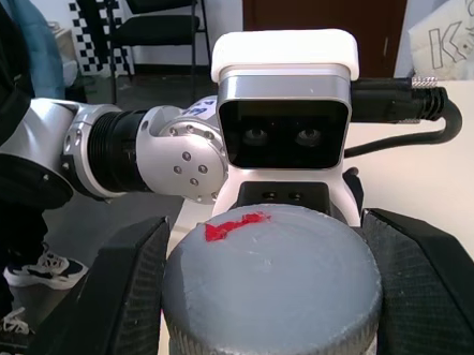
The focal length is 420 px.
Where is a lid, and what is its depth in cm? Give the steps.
Position in the image: (273, 291)
Opposite edges: (163, 296), (381, 296)
Apparent size = 381 - 163 = 218 px
Physical size ~ 4.3 cm
Depth = focal length * physical size / apparent size = 420 * 4.3 / 218 = 8.3 cm
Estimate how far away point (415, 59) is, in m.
1.315
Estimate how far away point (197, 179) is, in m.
0.271
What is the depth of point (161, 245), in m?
0.090
